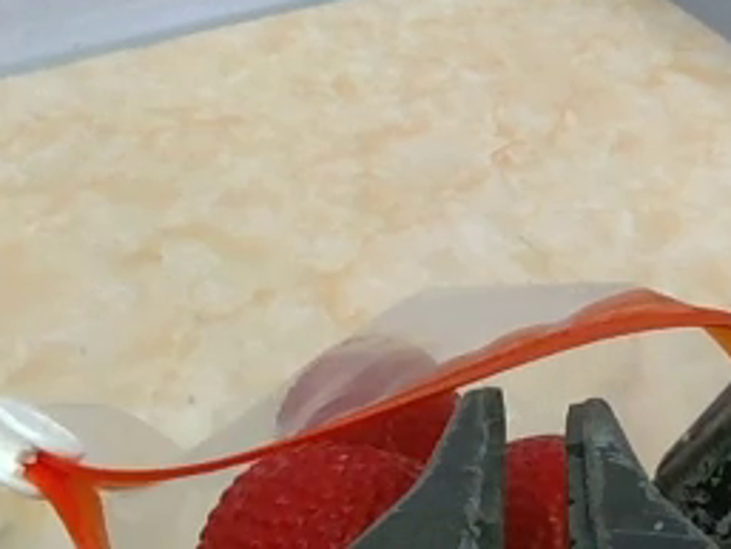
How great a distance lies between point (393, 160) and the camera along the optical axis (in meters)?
0.604

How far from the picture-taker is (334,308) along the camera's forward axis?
517 mm

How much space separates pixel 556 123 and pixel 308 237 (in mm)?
184

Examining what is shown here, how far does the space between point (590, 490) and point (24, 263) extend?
0.448 meters

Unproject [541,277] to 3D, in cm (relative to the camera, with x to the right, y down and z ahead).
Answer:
(8.8, 0.1, 54.8)

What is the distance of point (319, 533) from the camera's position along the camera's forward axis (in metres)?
0.143

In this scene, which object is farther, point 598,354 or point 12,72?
point 12,72

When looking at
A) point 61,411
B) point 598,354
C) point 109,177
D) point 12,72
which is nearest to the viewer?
point 61,411

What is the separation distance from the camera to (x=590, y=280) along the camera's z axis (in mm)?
548

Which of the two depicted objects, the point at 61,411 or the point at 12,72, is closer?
the point at 61,411

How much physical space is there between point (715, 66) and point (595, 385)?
1.058 ft

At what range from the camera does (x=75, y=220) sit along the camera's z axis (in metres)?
0.543

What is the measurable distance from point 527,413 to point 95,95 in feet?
0.973

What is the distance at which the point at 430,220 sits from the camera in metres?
0.570

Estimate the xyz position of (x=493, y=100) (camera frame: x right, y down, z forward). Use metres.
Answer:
(0.077, -0.103, 0.659)

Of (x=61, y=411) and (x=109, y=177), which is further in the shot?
(x=109, y=177)

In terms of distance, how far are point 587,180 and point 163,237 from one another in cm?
23.1

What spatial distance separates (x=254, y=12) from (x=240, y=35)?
4.4 cm

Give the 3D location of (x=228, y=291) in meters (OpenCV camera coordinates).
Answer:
(-0.060, 0.008, 0.519)

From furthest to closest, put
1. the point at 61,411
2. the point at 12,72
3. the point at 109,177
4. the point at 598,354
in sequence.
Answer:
the point at 12,72
the point at 109,177
the point at 598,354
the point at 61,411

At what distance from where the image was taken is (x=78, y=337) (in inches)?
19.27

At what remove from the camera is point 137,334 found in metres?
0.494

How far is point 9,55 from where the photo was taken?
649 millimetres
